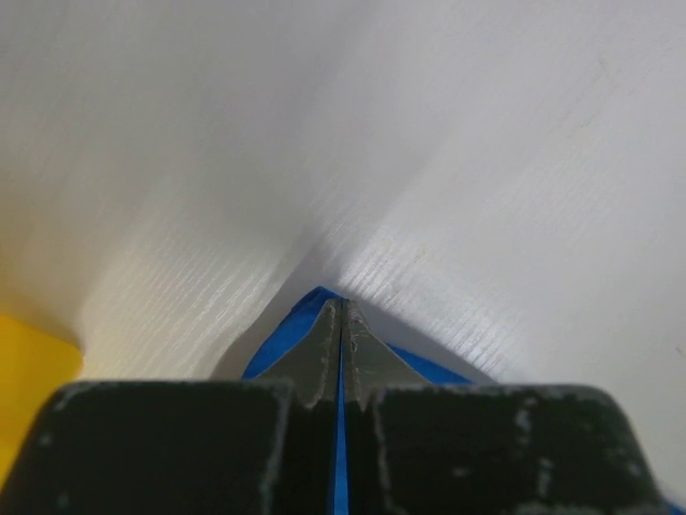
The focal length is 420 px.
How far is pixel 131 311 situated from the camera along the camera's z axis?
0.157m

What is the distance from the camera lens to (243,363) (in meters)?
0.171

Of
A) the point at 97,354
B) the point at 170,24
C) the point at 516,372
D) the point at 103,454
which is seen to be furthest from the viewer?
the point at 516,372

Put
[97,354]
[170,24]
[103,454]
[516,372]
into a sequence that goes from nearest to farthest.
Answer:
[103,454] → [170,24] → [97,354] → [516,372]

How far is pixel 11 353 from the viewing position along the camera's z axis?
0.444 feet

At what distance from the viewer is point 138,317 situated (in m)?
0.158

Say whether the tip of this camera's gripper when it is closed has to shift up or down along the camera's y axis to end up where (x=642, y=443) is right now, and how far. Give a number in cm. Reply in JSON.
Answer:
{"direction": "down", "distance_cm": 8.1}

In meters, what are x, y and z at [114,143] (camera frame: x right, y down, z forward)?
(-0.076, -0.037, 0.136)

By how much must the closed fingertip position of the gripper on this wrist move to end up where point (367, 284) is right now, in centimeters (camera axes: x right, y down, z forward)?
(0.9, -0.6, 1.6)

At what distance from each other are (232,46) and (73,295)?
10.5cm

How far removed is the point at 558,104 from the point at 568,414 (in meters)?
0.145

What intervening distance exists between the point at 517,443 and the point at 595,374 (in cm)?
19.8

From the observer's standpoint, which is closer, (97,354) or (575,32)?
(575,32)

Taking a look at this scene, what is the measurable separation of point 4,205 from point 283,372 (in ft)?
0.398

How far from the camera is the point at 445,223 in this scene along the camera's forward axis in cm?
16.0

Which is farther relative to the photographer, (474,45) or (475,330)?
(475,330)

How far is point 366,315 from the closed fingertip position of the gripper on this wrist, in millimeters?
23

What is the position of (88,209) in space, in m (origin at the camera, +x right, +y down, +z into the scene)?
(-0.089, -0.016, 0.142)

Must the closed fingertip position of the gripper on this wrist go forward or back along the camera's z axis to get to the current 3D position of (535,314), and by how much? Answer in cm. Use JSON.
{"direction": "forward", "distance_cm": 3.1}

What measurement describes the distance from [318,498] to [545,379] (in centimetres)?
15.8

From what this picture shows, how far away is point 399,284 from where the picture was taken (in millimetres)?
167

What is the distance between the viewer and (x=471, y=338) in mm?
181

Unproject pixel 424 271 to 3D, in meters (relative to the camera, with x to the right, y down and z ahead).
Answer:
(0.030, 0.006, 0.167)

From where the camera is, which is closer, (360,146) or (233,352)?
(360,146)

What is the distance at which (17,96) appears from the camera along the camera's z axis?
0.128 m

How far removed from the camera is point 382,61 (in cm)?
13.7

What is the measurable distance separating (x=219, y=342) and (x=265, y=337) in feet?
0.060
